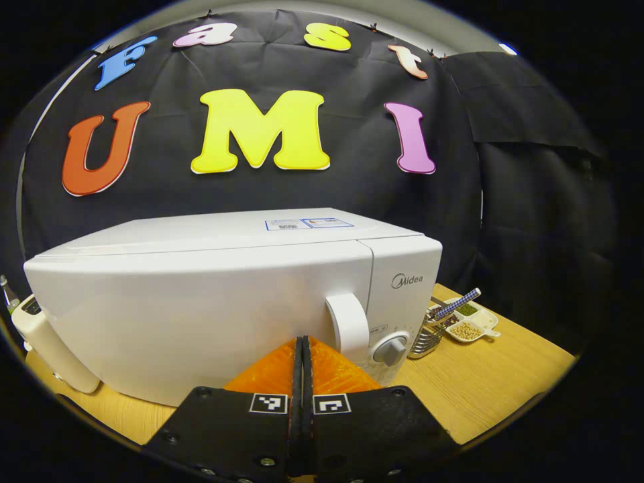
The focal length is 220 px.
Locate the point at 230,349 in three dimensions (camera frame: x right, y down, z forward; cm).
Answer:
(-6.1, 8.4, 11.9)

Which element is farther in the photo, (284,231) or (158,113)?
(158,113)

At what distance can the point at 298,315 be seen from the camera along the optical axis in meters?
0.127

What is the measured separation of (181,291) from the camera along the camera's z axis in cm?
10.0

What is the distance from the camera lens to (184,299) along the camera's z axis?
4.02 inches

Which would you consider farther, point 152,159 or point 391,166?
point 391,166

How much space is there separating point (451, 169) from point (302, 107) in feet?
1.817

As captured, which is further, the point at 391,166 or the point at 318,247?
the point at 391,166

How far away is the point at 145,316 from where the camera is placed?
0.095m

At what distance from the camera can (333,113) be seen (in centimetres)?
49.4

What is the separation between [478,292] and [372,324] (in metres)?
0.209

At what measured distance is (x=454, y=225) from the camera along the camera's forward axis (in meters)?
0.659

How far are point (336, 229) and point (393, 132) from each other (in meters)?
0.559

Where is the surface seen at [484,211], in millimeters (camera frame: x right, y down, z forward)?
(671, -140, 687)

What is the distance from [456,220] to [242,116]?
764 mm

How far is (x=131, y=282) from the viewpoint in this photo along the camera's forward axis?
3.47 inches

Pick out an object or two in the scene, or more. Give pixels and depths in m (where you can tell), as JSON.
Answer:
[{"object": "wooden table", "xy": [484, 382]}, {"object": "white microwave", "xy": [202, 295], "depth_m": 0.105}, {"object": "control knob", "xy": [391, 347], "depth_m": 0.158}, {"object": "small bottle", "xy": [9, 300]}, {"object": "white appliance", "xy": [53, 342]}]

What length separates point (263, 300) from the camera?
0.117 m
